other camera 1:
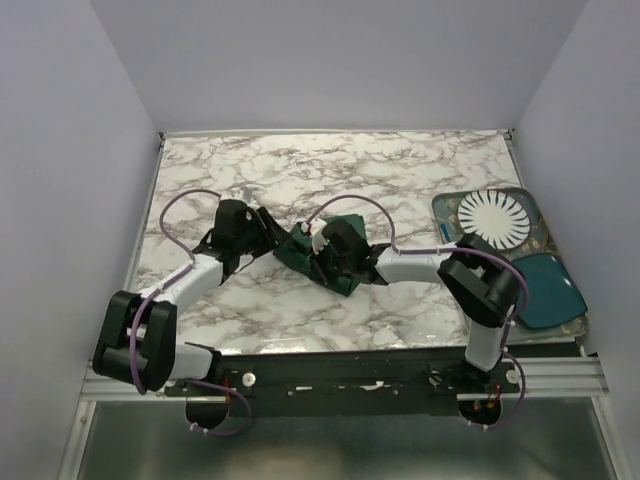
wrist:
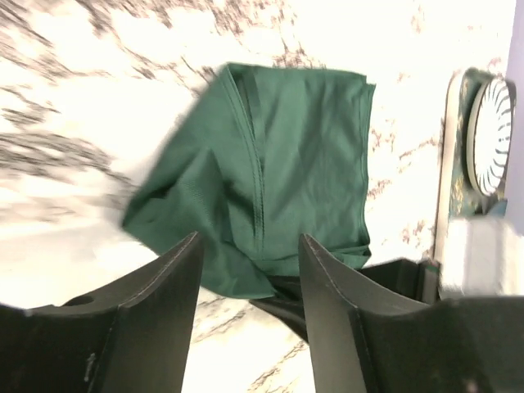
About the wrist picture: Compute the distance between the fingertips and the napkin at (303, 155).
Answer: 5.9 inches from the fingertips.
